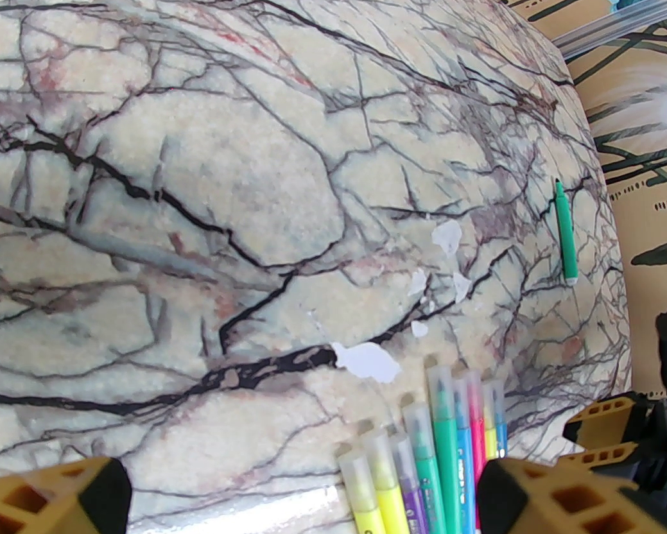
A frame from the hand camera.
**Question:** 0.5 metres — is the pens near (433, 486) closer than that to the camera?
**Answer:** yes

**Question:** Which of these two is further from the camera: the surface at (397, 234), the surface at (515, 362)?
**Answer:** My answer is the surface at (515, 362).

**Question:** Along the viewing direction, how far away is the surface at (187, 299)? Roughly is fine.
**Answer:** I'd say 0.18 metres.

**Question:** Judging from the image, how far is the pens near (433, 486) from the surface at (397, 234)? Roughly is fine.
**Answer:** They're about 0.16 metres apart.

**Question:** How far apart, point to point, are the surface at (187, 299) and the surface at (387, 105)? Roughly is fine.
**Answer:** About 0.20 metres, straight-line.

**Question:** Is the surface at (260, 190) at a shallower depth than the surface at (207, 532)?
**Answer:** no

